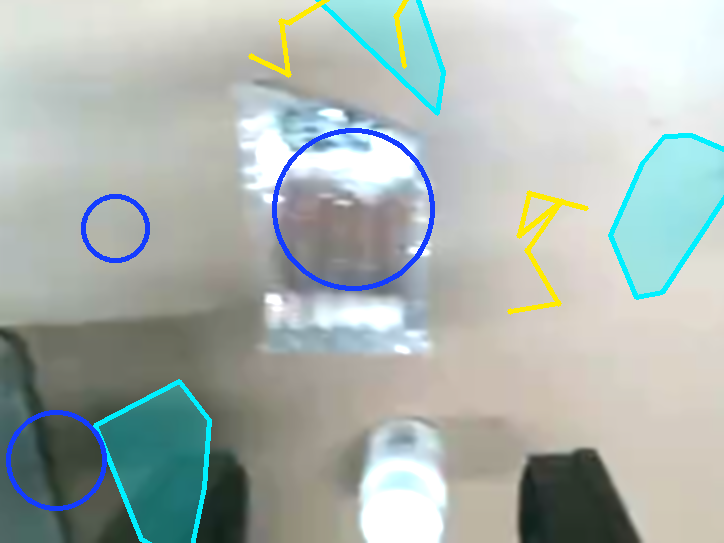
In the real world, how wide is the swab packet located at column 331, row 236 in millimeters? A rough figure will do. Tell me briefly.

About 75 mm, judging by the image.

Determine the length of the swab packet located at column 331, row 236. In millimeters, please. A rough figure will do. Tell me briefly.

Maybe 110 mm.

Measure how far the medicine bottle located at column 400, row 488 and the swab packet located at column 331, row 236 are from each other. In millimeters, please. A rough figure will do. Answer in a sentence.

I get 107 mm.

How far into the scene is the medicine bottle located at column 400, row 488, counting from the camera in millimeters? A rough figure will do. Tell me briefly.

Looks like 299 mm.

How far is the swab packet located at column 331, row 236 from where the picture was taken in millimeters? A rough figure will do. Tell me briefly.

Maybe 329 mm.

